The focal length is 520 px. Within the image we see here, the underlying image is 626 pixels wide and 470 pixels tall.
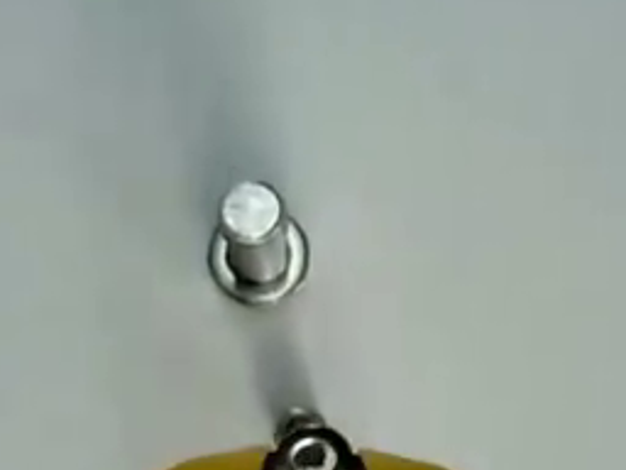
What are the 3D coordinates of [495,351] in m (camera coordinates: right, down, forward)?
(0.073, 0.046, 0.196)

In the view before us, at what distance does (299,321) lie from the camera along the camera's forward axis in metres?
0.196

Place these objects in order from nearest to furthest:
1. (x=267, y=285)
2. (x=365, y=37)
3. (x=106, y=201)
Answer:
(x=267, y=285)
(x=106, y=201)
(x=365, y=37)

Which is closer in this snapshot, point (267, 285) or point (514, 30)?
point (267, 285)

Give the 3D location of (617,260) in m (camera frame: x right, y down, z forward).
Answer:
(0.140, 0.012, 0.210)

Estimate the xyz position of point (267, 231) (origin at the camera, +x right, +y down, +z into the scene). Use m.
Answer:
(-0.012, -0.001, 0.136)

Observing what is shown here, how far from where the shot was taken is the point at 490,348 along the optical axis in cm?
19.6

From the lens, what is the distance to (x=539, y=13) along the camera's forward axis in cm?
24.9

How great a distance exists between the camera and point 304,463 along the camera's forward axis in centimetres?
12.5

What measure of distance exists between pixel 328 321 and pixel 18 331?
0.421ft

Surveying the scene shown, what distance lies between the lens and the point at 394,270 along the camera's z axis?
8.02 inches

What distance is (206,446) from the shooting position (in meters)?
0.181

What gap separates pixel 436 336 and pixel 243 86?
135mm

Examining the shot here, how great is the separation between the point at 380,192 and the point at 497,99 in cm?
7.8

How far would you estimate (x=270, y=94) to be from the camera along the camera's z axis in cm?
22.4

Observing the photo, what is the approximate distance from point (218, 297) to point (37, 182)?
0.098 m

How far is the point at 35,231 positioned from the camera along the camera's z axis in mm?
201

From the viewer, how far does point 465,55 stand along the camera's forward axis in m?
0.236

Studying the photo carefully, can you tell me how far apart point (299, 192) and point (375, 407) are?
90 millimetres

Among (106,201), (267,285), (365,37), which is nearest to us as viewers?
(267,285)

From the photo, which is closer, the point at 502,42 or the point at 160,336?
the point at 160,336

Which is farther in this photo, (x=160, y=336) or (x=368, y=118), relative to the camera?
(x=368, y=118)

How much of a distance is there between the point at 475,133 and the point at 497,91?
28mm
